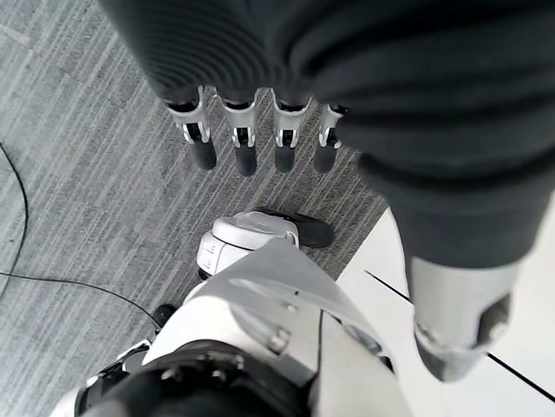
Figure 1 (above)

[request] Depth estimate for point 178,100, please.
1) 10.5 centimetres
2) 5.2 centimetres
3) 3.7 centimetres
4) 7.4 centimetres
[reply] 1) 10.5 centimetres
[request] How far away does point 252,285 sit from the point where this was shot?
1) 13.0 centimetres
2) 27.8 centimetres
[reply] 1) 13.0 centimetres
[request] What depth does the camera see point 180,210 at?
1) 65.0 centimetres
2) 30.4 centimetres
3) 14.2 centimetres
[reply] 1) 65.0 centimetres
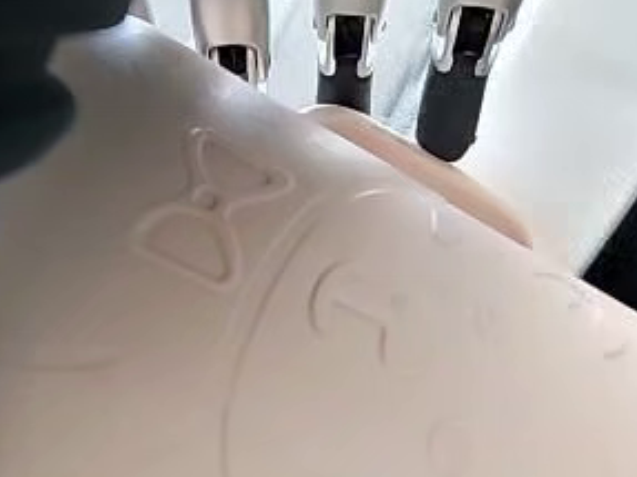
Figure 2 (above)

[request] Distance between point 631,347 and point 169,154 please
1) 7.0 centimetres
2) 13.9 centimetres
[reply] 1) 7.0 centimetres
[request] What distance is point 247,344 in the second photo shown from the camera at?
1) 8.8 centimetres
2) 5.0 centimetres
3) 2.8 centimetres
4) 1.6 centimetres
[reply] 1) 8.8 centimetres
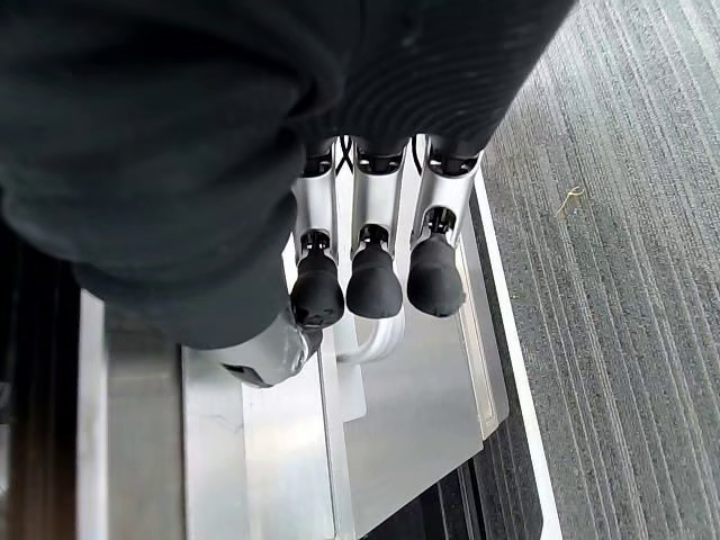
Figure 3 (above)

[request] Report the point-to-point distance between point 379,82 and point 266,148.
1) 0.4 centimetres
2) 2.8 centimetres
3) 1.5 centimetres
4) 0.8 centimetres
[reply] 2) 2.8 centimetres
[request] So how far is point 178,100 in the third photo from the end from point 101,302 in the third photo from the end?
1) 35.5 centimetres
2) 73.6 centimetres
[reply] 2) 73.6 centimetres
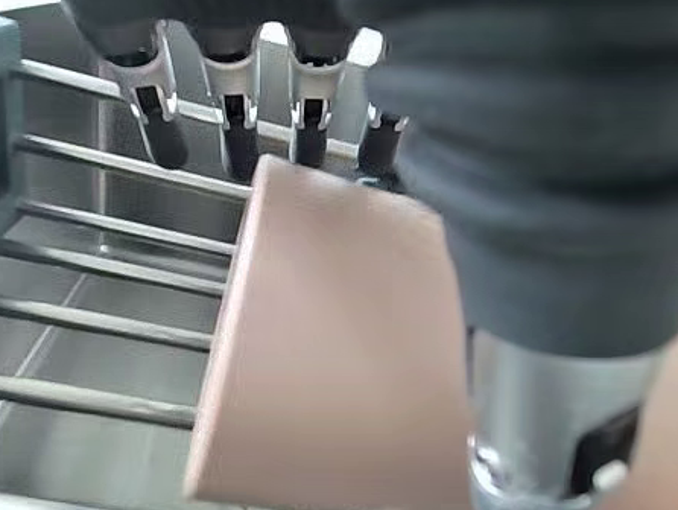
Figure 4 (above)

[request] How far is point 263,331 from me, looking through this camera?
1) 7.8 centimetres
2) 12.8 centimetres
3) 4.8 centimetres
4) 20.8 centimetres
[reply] 1) 7.8 centimetres
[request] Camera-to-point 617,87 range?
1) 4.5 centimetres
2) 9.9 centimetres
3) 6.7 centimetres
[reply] 1) 4.5 centimetres
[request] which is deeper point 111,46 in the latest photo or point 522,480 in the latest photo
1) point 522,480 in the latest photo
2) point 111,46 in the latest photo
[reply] 2) point 111,46 in the latest photo
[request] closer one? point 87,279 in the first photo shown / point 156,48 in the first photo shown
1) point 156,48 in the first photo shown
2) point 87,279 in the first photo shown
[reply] 1) point 156,48 in the first photo shown
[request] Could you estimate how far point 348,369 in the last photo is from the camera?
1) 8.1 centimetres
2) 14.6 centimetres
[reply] 1) 8.1 centimetres
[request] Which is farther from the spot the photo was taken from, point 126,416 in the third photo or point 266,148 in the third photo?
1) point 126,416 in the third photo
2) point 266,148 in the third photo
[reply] 1) point 126,416 in the third photo
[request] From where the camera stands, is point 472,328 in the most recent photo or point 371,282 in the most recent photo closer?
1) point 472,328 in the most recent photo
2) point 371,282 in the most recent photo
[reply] 1) point 472,328 in the most recent photo
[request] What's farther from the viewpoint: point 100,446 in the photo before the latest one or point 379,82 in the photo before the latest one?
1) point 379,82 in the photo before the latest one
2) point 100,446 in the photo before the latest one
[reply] 2) point 100,446 in the photo before the latest one
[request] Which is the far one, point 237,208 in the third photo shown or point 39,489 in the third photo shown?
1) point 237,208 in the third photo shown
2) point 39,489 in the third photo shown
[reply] 2) point 39,489 in the third photo shown
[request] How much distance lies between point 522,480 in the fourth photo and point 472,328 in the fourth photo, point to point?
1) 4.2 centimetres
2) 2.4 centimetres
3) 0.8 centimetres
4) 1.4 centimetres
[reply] 2) 2.4 centimetres
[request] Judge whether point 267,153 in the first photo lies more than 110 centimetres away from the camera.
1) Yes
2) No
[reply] 2) No
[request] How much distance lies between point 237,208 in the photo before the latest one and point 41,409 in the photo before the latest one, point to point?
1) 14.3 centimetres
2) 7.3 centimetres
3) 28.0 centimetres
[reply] 2) 7.3 centimetres
